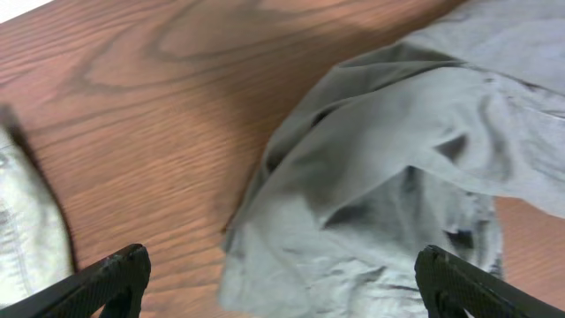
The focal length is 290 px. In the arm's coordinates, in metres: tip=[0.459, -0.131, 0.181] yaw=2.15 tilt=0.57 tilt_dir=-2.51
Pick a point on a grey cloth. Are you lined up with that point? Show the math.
Grey cloth: pixel (450, 127)
Spot straight below the gripper: (287, 227)
Offset right in the picture ≈ 0.098 m
Offset up in the picture ≈ 0.062 m
Picture right, in the arm's axes = (cos(yaw), sin(yaw)) = (cos(2.15), sin(2.15)) = (-0.547, 0.837)
Picture up, in the arm's axes = (-sin(yaw), cos(yaw)) = (-0.837, -0.547)
Move = offset right * picture right + offset up * picture up = 0.098 * (-0.547, 0.837) + 0.062 * (-0.837, -0.547) = (-0.106, 0.048) m
Goal = tip + move = (0.459, -0.131) + (-0.106, 0.048) = (0.353, -0.083) m
Distance to move = sqrt((-0.106)^2 + 0.048^2) = 0.116 m
Lined up (within 0.02 m)? 0.116 >= 0.02, so no
